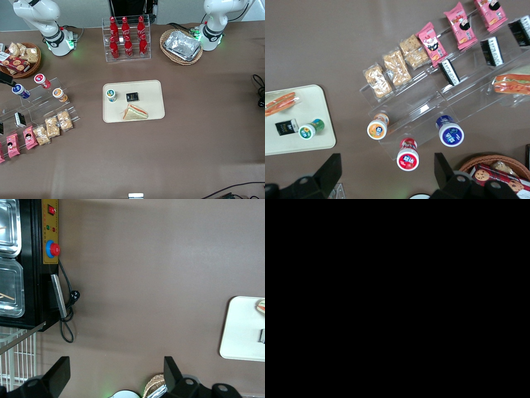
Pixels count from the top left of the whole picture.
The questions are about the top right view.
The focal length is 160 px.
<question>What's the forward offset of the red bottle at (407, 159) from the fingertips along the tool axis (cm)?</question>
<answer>22.4</answer>
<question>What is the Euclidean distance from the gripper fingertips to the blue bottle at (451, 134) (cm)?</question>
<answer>25.4</answer>
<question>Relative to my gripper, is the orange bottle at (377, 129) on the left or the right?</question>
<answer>left</answer>
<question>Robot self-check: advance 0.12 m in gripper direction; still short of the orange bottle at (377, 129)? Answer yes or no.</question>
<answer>Yes</answer>
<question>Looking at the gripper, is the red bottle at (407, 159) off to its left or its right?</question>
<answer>right</answer>
